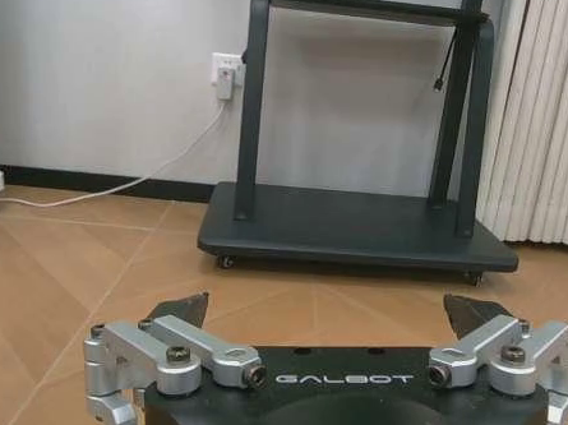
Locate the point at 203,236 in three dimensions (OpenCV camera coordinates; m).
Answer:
(-0.163, 0.049, 1.031)

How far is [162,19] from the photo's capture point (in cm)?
132.7

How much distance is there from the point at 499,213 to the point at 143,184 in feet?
3.292

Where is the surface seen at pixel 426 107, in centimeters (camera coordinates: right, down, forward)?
(40.6, -29.7, 138.5)

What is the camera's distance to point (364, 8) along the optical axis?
1.034m

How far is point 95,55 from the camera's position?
136.3 centimetres

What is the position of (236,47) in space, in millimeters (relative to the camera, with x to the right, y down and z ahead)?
(-126, -445, 1333)

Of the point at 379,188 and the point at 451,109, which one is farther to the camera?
the point at 379,188

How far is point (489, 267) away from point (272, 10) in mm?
844

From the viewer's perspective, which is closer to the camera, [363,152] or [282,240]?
[282,240]

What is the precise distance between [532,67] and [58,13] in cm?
124.2

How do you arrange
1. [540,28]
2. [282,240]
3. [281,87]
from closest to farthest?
1. [282,240]
2. [540,28]
3. [281,87]

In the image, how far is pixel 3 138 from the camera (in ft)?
4.745

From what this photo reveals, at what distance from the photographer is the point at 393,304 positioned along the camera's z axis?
39.99 inches

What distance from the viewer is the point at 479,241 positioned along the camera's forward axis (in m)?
1.144

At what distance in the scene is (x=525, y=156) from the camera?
126.9 centimetres

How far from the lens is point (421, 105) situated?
1384 mm

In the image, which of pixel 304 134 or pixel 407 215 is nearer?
pixel 407 215

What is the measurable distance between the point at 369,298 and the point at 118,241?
59.4 cm

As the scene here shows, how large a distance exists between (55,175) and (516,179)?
1291 mm

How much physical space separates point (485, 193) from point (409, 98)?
13.17 inches

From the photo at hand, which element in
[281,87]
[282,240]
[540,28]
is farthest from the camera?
[281,87]

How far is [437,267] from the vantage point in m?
1.057
